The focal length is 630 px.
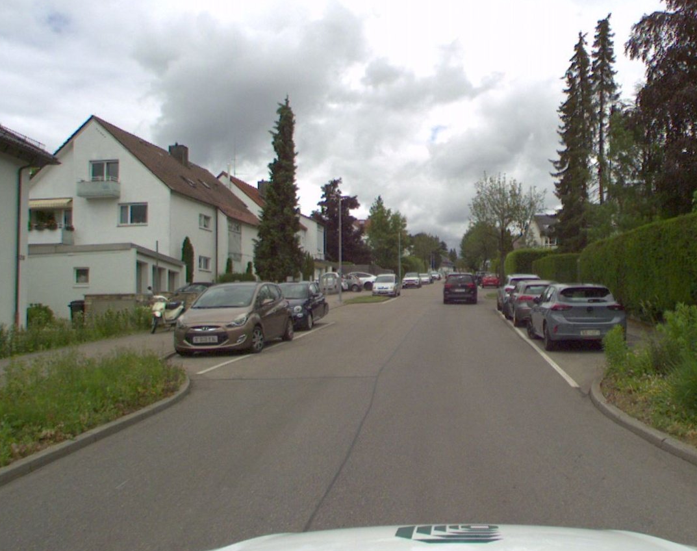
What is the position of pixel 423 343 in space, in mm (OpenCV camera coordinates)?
(1827, 1548, 14447)

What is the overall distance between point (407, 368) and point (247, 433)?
4.47 m

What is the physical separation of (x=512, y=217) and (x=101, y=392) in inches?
1242

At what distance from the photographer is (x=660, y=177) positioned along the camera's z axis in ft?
105

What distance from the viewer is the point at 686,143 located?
3100 centimetres

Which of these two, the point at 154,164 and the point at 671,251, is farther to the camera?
the point at 154,164

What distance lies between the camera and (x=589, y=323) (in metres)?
12.5

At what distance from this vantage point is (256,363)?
476 inches

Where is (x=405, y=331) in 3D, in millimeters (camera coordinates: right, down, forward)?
(1677, 1546, 17503)

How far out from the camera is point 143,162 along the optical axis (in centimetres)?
3989

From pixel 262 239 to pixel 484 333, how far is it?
27.4 m

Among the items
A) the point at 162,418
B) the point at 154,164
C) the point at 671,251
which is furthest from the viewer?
the point at 154,164

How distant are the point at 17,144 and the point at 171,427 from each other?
54.8ft

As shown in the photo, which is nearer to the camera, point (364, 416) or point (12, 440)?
point (12, 440)

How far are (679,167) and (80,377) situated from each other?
30.9 meters

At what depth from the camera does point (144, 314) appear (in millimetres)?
20589

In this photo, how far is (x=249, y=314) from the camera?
14345 mm

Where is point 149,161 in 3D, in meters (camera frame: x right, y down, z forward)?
(-11.85, -6.89, 41.04)

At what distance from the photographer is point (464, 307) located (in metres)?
28.3

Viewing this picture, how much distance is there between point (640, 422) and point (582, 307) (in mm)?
6763

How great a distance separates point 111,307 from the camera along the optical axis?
63.4ft

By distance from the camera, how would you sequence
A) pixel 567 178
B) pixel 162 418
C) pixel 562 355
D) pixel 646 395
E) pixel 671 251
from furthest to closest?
pixel 567 178, pixel 671 251, pixel 562 355, pixel 162 418, pixel 646 395

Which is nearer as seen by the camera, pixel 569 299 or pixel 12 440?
pixel 12 440
